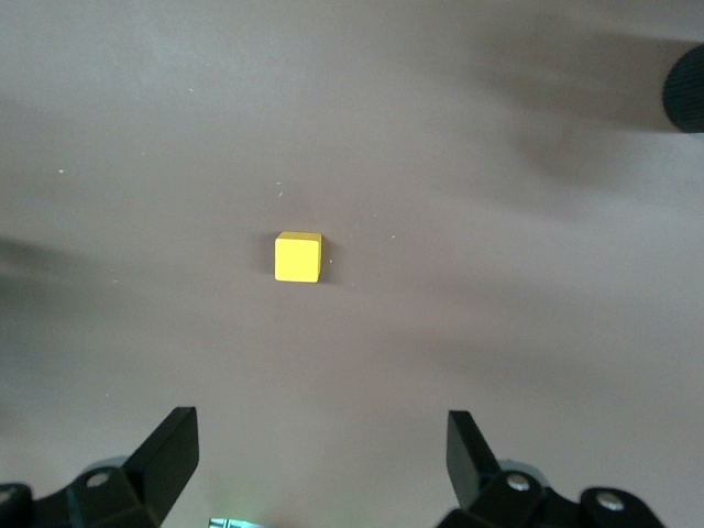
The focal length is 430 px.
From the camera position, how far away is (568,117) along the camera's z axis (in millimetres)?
488

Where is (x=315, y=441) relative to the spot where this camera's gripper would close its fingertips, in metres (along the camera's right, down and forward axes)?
(-0.046, 0.192, 0.443)

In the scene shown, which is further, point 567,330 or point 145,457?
point 567,330

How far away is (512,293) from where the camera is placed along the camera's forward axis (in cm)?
54.4

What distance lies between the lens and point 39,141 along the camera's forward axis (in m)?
0.504

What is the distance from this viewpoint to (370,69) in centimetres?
47.9

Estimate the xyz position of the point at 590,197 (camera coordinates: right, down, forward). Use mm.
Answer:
(285, -83, 512)

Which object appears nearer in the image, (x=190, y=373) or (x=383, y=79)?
(x=383, y=79)

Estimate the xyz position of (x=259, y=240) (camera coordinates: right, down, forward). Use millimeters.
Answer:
(-119, -32, 532)

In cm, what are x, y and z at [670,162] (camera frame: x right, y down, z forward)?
(37.4, -12.3, 50.0)

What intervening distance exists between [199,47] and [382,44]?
20.5 cm

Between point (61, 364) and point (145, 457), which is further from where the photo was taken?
point (61, 364)

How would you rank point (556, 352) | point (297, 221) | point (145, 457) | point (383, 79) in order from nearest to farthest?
point (145, 457)
point (383, 79)
point (297, 221)
point (556, 352)

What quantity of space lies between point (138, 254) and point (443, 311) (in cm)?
39.8

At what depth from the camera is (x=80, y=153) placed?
0.508 meters

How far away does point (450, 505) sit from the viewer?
24.88 inches

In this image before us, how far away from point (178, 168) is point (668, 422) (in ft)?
2.416

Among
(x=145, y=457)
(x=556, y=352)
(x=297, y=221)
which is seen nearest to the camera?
(x=145, y=457)

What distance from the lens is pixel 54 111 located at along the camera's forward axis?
1.627 feet

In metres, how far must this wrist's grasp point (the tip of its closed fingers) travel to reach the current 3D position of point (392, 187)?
0.385

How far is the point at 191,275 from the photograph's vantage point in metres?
0.545

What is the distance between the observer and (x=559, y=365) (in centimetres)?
56.9

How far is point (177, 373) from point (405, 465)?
34.9cm

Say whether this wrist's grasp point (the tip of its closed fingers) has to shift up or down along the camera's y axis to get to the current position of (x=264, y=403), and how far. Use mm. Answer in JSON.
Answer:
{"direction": "down", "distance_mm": 132}

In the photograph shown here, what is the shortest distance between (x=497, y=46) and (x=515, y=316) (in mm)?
324

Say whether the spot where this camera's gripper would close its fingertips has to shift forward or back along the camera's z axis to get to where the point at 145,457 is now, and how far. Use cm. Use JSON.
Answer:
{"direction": "back", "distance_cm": 4.7}

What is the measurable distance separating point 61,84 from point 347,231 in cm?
37.3
